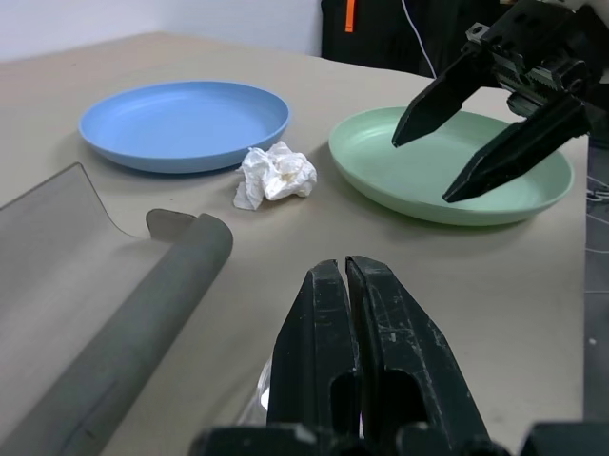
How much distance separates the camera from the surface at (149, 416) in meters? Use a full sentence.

The distance from the camera to the surface at (149, 416) is 0.150 meters.

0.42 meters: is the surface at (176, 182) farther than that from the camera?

No

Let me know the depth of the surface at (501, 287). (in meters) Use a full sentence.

The surface at (501, 287) appears at a camera distance of 0.217 meters.

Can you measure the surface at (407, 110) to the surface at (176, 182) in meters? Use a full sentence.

The straight-line distance between the surface at (407, 110) and the surface at (176, 182) is 0.175 meters.

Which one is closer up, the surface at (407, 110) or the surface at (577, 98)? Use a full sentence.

The nearer to the camera, of the surface at (407, 110) and the surface at (577, 98), is the surface at (577, 98).

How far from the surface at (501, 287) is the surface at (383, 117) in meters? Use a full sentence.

Going straight from the surface at (383, 117) to the surface at (501, 287) covers 0.207 meters.

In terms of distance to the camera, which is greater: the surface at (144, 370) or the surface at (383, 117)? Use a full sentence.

Of the pair the surface at (144, 370) and the surface at (383, 117), the one farther out is the surface at (383, 117).

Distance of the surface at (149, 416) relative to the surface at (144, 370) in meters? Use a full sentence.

The direct distance between the surface at (144, 370) and the surface at (149, 416) works out to 0.018 meters.

